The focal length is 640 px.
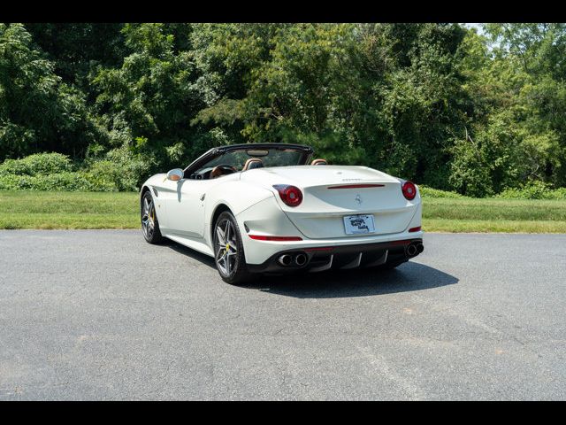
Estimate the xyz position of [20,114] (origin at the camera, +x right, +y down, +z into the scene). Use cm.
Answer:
(-1226, -457, 3000)

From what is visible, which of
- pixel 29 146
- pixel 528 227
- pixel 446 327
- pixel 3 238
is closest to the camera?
pixel 446 327

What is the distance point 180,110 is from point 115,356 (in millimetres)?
27967

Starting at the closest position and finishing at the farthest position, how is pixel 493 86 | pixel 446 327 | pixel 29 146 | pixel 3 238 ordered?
pixel 446 327, pixel 3 238, pixel 29 146, pixel 493 86

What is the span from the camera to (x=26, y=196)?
58.2 feet

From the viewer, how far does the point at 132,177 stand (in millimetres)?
28312

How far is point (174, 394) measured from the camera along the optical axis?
133 inches

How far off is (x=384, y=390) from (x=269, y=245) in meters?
2.56

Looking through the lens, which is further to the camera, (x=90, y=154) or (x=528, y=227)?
(x=90, y=154)

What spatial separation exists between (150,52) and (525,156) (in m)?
24.2

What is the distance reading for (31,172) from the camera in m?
25.7

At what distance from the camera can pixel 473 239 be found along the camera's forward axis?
9.74m

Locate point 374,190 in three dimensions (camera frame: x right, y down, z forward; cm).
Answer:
(88, -21, 615)

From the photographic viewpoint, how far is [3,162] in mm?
27891

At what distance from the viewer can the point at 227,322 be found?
15.9ft

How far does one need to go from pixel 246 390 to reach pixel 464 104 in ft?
107

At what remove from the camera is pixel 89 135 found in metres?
32.5

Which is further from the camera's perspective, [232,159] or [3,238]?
[3,238]

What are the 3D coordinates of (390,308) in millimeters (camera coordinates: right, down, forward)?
(880, 786, 5254)

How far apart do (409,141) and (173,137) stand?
38.8ft

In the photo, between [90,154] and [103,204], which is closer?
[103,204]

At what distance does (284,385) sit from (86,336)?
165 cm

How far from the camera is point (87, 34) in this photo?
35.9m
